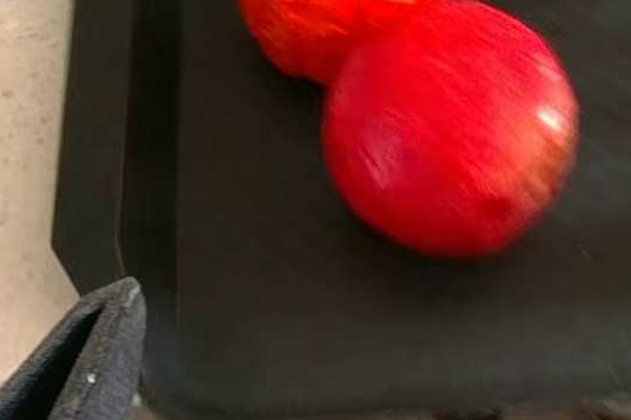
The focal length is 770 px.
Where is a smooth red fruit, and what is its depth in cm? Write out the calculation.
Pixel: (452, 114)
Opposite edges: (363, 219), (542, 40)
Span in pixels = sqrt((542 - 363)^2 + (219 - 40)^2) = 253 px
Physical span ≈ 8.4 cm
Depth = focal length * physical span / span in pixels = 770 * 8.4 / 253 = 25.6 cm
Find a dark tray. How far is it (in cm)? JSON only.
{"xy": [316, 324], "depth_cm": 29.4}
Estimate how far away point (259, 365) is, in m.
0.29
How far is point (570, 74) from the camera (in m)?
0.32
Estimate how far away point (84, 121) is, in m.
0.30
